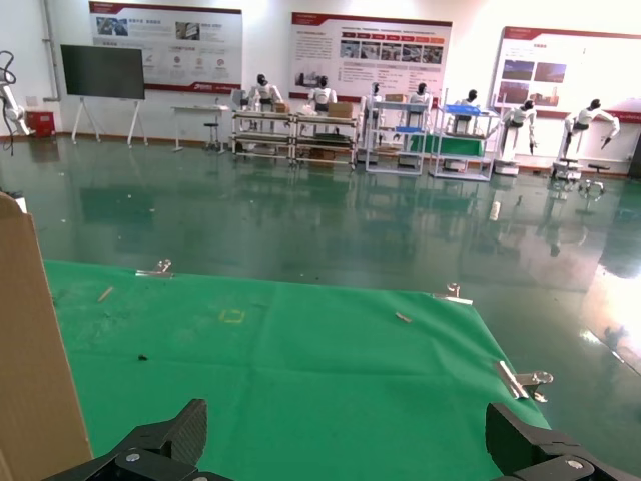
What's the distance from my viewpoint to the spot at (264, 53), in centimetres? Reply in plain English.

The distance from the camera to the spot at (264, 53) is 537 centimetres.

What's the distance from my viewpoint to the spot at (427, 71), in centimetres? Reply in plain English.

The distance from the camera to the spot at (427, 71) is 516 centimetres.

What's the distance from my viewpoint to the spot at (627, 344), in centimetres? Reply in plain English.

The distance from the camera to the spot at (627, 344) is 183 centimetres.

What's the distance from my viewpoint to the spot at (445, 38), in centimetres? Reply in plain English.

The distance from the camera to the spot at (445, 38) is 502 centimetres.

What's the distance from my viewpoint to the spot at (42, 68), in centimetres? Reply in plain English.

The distance from the camera to the spot at (42, 68) is 563 centimetres.

